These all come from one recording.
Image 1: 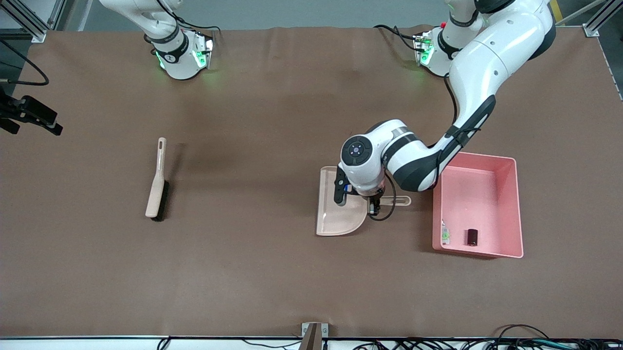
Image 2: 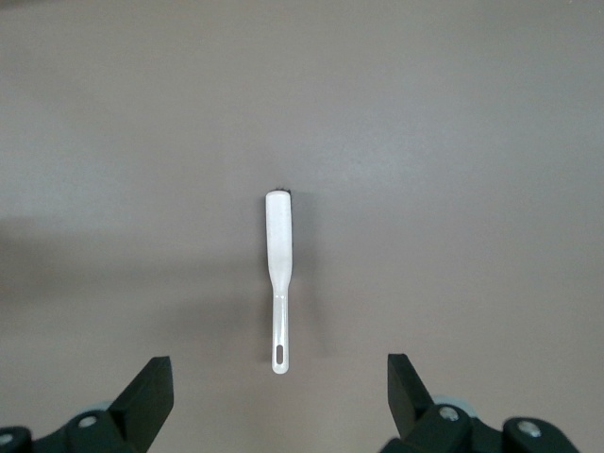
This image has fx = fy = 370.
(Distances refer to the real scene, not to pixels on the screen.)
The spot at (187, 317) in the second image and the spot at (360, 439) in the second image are thirty-seven centimetres apart.
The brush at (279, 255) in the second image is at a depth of fifty-eight centimetres.
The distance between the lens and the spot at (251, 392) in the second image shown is sixty-four centimetres.
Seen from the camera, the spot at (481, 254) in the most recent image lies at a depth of sixty-one centimetres.
